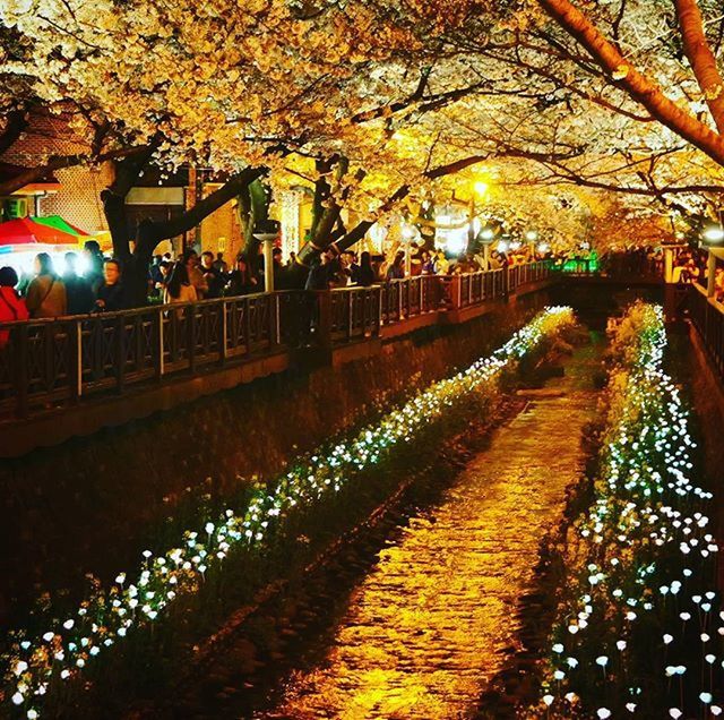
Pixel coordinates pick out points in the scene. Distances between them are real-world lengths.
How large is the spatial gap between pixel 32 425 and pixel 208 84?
15.9 ft

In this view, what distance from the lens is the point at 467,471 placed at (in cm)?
1988

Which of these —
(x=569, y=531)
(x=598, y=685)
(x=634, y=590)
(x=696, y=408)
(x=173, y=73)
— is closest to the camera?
(x=598, y=685)

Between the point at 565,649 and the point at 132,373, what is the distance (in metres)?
5.96

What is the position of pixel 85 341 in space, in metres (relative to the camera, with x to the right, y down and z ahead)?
(-2.78, -0.19, 12.33)

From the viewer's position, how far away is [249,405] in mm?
17047

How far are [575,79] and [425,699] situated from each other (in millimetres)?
8449

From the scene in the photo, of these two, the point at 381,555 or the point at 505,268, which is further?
the point at 505,268

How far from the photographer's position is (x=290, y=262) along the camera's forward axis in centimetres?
2161

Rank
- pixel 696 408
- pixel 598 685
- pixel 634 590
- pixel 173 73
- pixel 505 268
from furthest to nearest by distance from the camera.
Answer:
pixel 505 268 → pixel 696 408 → pixel 173 73 → pixel 634 590 → pixel 598 685

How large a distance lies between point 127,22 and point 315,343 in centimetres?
728

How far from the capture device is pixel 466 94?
712 inches

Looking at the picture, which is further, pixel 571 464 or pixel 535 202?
pixel 535 202

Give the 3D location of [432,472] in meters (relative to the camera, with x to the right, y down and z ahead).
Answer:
(1.09, 1.74, 19.00)

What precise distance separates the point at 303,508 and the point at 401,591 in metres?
1.62

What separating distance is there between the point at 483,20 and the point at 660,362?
15569 mm

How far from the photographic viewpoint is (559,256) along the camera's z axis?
236ft

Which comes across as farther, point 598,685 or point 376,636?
point 376,636

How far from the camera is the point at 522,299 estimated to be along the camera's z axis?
4969 centimetres

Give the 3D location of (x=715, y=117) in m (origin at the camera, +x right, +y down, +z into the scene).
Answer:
(2.64, -1.81, 9.17)

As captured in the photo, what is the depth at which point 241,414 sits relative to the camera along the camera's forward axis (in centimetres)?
1656

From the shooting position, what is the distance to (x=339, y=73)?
1559 centimetres

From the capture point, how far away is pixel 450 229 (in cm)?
3950
